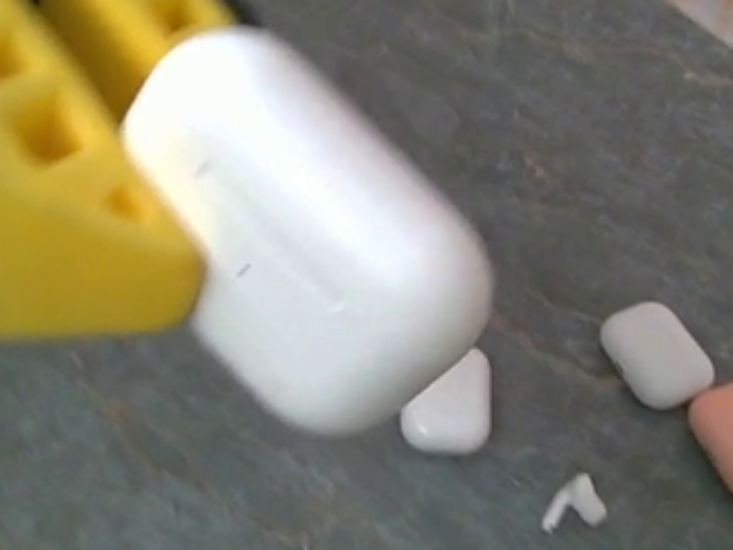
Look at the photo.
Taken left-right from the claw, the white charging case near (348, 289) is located 1 centimetre left.
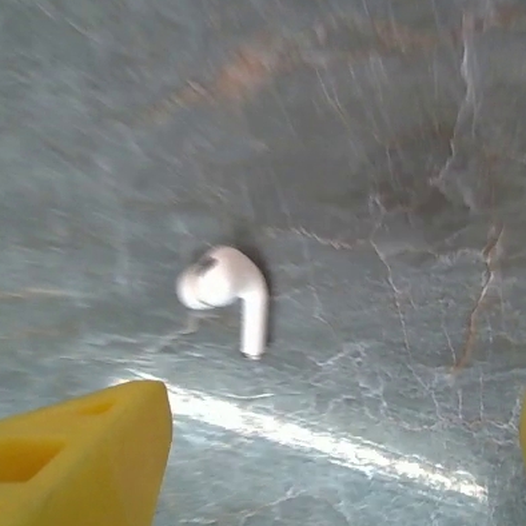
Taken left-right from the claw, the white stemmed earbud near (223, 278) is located 3 centimetres left.
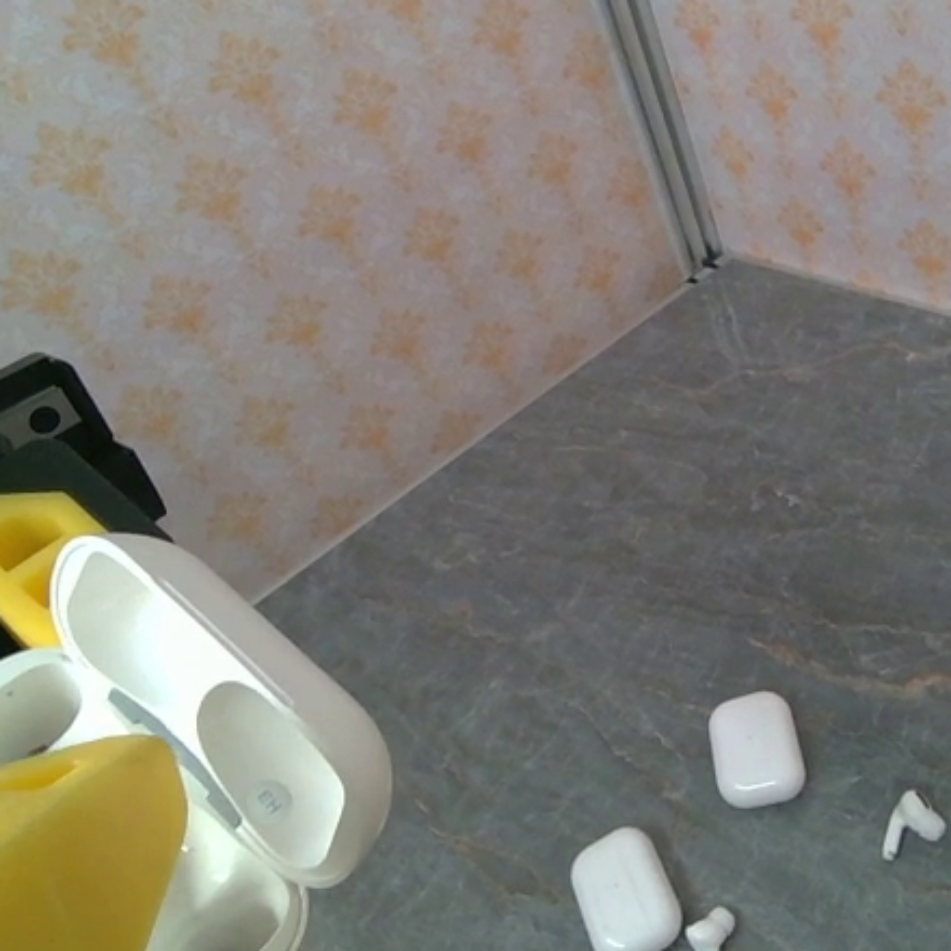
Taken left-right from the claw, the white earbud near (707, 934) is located 5 centimetres right.
